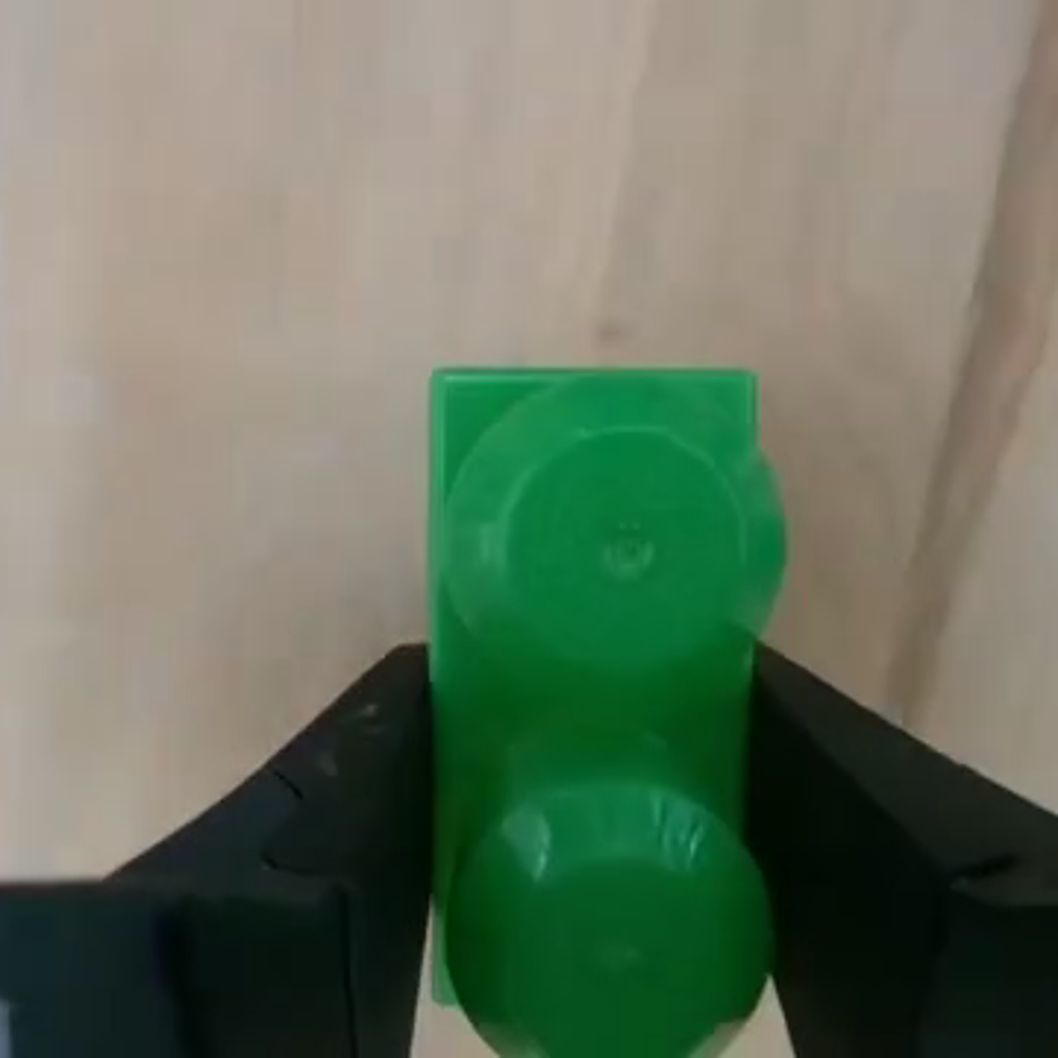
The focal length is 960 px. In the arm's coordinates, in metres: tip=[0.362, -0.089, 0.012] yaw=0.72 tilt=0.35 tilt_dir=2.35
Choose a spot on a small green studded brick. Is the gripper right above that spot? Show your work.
Small green studded brick: pixel (603, 747)
Where the gripper would land: (574, 706)
Offset right in the picture ≈ 0.001 m
Offset up in the picture ≈ 0.000 m
Picture right, in the arm's axes = (cos(yaw), sin(yaw)) = (cos(0.72), sin(0.72)) = (0.752, 0.659)
Picture up, in the arm's axes = (-sin(yaw), cos(yaw)) = (-0.659, 0.752)
Move = offset right × picture right + offset up × picture up = 0.001 × (0.752, 0.659) + 0.000 × (-0.659, 0.752) = (0.001, 0.001) m
New position = tip + move = (0.362, -0.089) + (0.001, 0.001) = (0.363, -0.088) m
Length of the move = √(0.001² + 0.001²) = 0.001 m
Lined up (within 0.02 m)? 0.001 < 0.02, so yes
